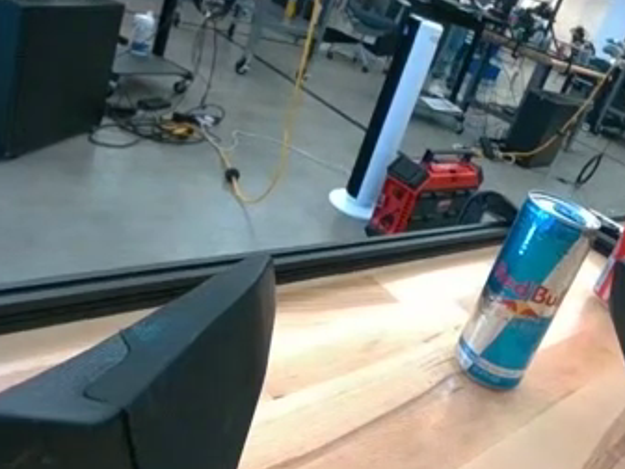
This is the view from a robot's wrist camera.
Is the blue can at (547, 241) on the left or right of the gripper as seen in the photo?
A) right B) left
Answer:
A) right
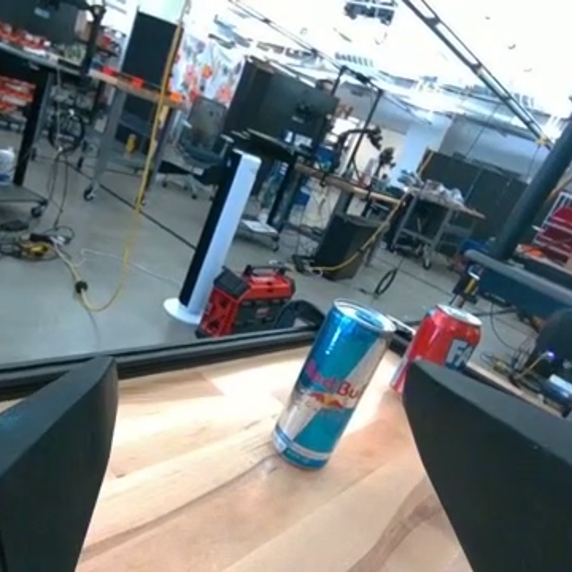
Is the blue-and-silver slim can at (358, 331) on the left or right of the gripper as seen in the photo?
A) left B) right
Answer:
B) right
